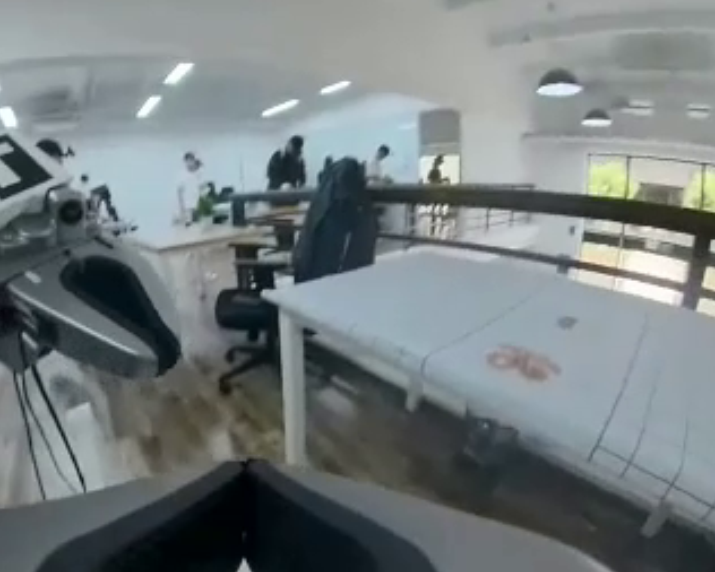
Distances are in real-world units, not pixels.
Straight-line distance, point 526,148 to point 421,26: 271 cm.
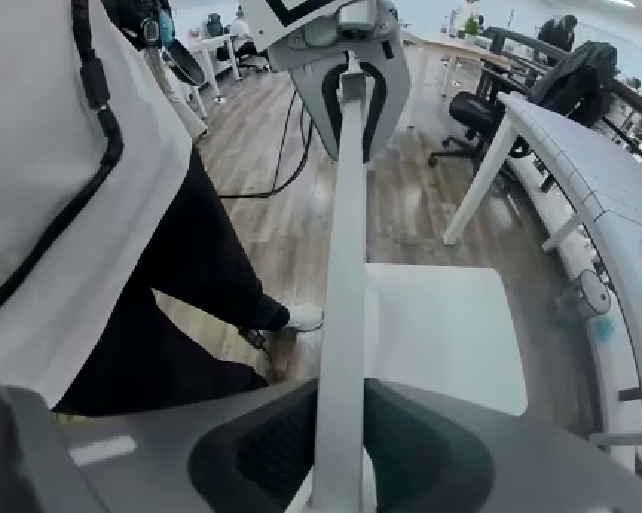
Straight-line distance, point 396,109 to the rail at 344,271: 16 cm.
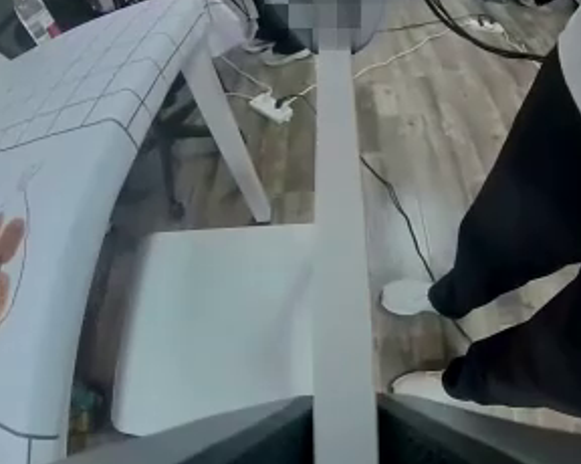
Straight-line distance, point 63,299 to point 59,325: 2 cm.
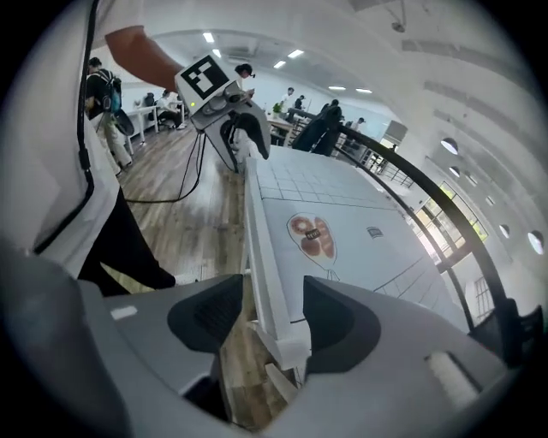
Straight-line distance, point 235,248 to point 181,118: 465 cm.
